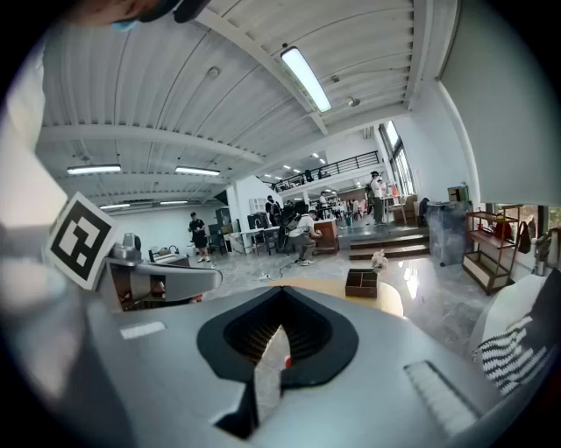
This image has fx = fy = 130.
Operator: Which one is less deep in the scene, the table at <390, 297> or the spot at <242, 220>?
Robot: table at <390, 297>
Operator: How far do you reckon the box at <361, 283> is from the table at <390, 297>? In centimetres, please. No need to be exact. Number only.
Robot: 19
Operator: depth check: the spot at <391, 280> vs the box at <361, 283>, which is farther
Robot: spot at <391, 280>
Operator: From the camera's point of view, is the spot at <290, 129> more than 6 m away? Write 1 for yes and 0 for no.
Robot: 0
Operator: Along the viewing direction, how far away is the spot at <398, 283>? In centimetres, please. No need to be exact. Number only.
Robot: 114
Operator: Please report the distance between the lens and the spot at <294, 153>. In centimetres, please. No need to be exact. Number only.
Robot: 309
